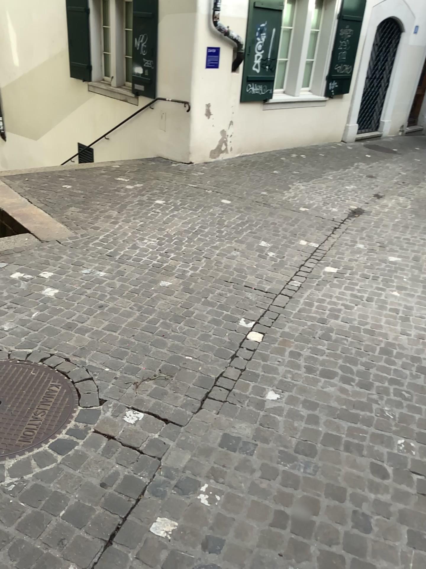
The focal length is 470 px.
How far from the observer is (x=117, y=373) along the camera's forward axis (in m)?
2.57

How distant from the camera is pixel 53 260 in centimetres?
392

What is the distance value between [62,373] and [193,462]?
2.97 feet

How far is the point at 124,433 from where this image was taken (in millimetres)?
2154

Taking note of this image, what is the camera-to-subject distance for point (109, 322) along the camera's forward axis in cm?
306

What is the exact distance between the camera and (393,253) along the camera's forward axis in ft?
15.3

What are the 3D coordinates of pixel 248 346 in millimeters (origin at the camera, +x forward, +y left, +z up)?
(2998, -232, -436)

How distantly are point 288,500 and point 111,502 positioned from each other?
697 millimetres

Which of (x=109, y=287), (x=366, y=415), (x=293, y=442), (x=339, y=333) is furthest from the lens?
(x=109, y=287)

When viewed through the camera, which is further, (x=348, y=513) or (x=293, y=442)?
(x=293, y=442)

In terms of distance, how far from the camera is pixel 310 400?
2.51 metres

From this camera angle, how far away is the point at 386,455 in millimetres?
2158

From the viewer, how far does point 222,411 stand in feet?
7.84

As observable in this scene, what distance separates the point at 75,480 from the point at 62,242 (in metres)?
2.81

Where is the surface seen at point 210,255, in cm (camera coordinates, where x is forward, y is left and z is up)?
(431, 1, 21)

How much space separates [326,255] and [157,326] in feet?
7.05

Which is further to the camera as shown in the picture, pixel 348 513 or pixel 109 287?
pixel 109 287

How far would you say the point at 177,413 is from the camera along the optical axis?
234 centimetres

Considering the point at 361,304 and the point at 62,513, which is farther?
the point at 361,304

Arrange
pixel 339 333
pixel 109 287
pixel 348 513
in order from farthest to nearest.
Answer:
1. pixel 109 287
2. pixel 339 333
3. pixel 348 513

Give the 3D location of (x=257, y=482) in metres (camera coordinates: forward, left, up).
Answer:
(1.96, -0.19, -0.85)

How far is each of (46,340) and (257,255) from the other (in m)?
2.24

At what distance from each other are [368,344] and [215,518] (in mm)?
1732
